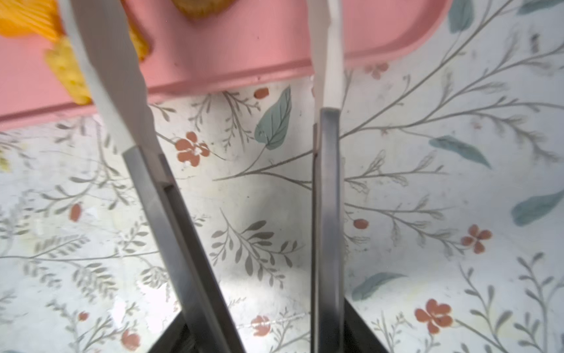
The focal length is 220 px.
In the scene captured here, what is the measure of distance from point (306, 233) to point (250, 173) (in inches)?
1.76

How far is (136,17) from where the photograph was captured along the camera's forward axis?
117mm

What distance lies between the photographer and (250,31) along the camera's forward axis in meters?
0.117

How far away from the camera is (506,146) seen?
12.3 cm

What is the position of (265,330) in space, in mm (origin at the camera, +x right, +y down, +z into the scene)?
(-10, 84, 128)

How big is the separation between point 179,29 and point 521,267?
0.724 ft

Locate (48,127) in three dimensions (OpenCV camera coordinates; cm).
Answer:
(-13.7, -2.7, 12.3)

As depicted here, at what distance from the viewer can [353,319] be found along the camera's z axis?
0.249 feet

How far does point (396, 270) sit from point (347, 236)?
33mm

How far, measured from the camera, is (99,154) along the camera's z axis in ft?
0.404

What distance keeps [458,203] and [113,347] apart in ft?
0.706

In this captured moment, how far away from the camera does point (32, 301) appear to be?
0.417ft

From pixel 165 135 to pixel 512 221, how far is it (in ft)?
0.640

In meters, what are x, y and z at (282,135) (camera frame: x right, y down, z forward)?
(0.000, -0.021, 0.123)

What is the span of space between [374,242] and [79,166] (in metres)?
0.175

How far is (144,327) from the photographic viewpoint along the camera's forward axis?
5.03 inches

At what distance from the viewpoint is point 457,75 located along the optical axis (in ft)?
0.399

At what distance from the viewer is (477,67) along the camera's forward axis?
12.1 centimetres
